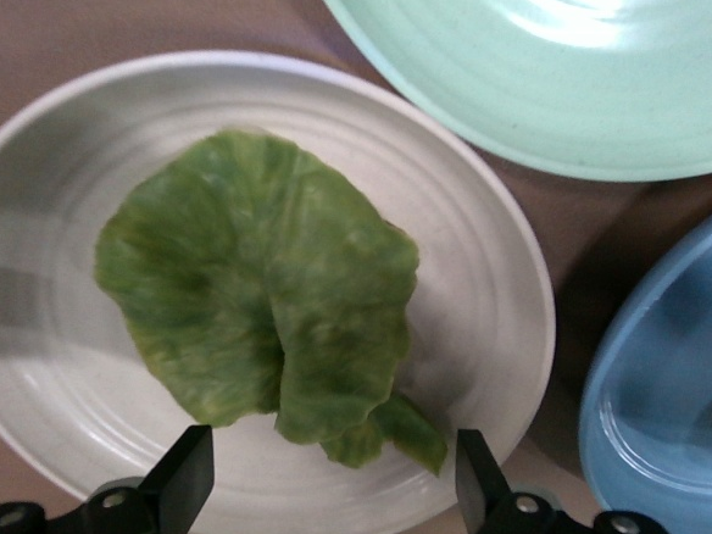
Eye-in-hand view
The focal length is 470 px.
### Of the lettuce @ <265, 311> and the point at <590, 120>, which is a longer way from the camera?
Looks like the lettuce @ <265, 311>.

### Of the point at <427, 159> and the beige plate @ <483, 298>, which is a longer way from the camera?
Looks like the beige plate @ <483, 298>.

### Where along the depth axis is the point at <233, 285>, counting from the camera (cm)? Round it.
Depth: 15 centimeters.

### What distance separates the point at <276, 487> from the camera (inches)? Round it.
8 inches or so.

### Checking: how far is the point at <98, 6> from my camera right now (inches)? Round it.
Looks like 5 inches.

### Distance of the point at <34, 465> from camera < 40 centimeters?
Yes

